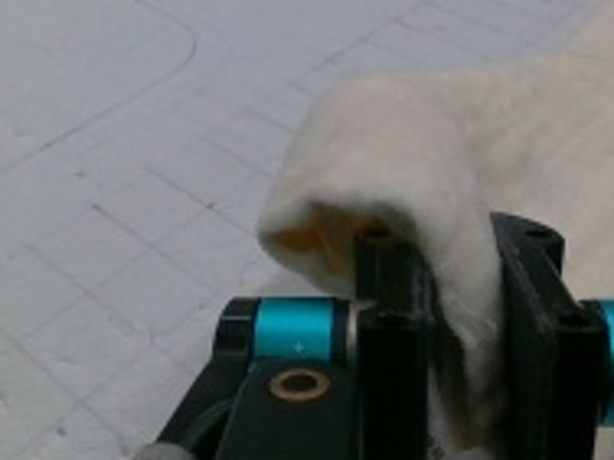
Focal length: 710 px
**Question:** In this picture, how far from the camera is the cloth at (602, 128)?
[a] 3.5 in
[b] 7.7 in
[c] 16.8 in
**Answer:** [b]

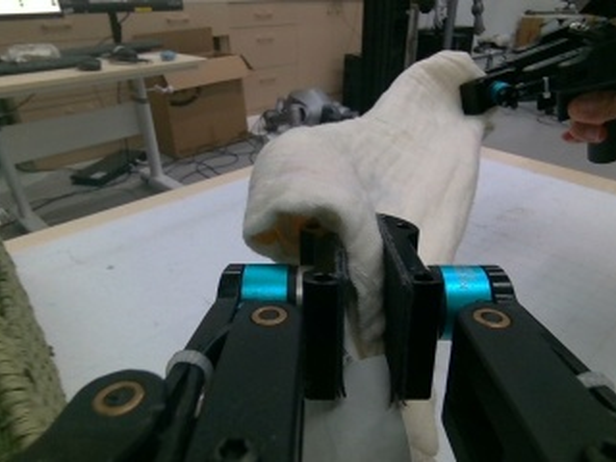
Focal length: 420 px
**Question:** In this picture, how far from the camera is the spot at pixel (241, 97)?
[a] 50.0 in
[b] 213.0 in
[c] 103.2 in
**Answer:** [c]

